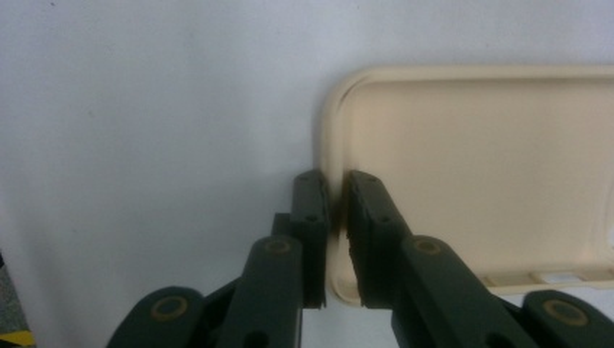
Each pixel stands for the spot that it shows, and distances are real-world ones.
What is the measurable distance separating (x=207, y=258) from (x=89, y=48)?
0.255 ft

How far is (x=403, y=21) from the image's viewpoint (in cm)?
9.9

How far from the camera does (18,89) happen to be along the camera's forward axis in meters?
0.093

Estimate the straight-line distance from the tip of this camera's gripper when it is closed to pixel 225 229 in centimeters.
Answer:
4.1

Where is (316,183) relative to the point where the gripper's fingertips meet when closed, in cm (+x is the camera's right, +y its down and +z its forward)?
(-0.6, -0.4, -2.5)

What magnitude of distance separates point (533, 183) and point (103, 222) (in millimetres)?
158

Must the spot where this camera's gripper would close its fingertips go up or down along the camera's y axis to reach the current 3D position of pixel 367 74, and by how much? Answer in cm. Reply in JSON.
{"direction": "up", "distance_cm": 3.8}

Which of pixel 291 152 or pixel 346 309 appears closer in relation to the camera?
pixel 291 152

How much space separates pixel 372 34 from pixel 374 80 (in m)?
0.015

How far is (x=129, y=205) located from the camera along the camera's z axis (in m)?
0.107

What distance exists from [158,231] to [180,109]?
0.145 ft

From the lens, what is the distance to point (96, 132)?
0.099 m

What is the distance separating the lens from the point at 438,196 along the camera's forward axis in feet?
0.384

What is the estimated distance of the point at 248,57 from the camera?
9.7cm

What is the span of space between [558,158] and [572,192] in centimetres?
1.6

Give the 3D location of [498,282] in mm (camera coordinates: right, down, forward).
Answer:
(75, 42, 122)

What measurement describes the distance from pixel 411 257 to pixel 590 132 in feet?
0.334

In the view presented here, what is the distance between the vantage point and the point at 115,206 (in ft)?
0.351

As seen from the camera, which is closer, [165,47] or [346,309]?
[165,47]

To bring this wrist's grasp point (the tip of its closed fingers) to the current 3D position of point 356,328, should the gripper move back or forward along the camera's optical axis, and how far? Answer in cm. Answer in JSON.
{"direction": "forward", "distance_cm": 2.0}

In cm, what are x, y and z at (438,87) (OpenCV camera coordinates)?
(4.3, -2.9, 10.4)

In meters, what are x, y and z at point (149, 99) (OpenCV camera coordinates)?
(-0.049, -0.023, 0.098)

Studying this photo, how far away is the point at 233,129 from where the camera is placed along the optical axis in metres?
0.104

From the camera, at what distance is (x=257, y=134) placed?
105 mm
